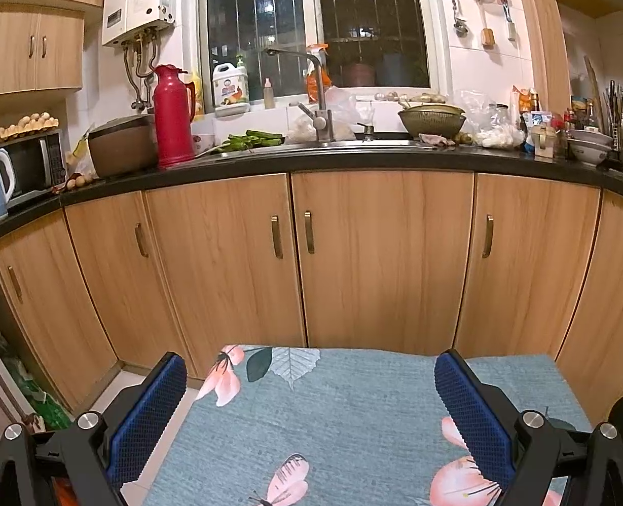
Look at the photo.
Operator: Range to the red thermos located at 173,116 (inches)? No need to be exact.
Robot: 36 inches
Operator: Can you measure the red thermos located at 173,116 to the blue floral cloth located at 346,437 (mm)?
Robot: 1029 millimeters
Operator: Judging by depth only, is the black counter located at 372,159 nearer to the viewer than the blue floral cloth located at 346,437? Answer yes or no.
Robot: no
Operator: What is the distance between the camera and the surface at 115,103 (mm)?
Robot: 1216 millimeters
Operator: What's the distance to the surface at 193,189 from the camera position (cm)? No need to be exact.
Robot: 74 centimeters
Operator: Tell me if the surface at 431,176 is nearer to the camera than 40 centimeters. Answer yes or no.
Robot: no
